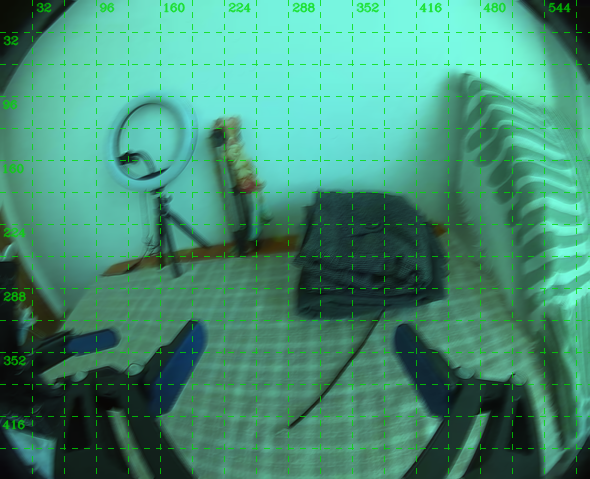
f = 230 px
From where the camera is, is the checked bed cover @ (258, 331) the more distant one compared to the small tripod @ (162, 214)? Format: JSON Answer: {"estimate": false}
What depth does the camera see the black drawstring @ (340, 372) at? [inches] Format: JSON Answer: {"estimate_in": 10}
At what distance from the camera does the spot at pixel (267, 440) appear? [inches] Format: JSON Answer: {"estimate_in": 8}
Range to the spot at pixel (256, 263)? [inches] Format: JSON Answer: {"estimate_in": 19}
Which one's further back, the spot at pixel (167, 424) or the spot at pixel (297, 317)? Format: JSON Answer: {"estimate": "spot at pixel (297, 317)"}
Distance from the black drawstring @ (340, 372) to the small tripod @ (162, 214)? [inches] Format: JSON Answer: {"estimate_in": 20}
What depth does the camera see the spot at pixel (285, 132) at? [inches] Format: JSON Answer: {"estimate_in": 17}
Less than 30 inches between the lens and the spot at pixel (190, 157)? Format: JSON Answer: {"estimate": true}
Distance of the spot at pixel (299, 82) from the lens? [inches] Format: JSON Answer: {"estimate_in": 15}
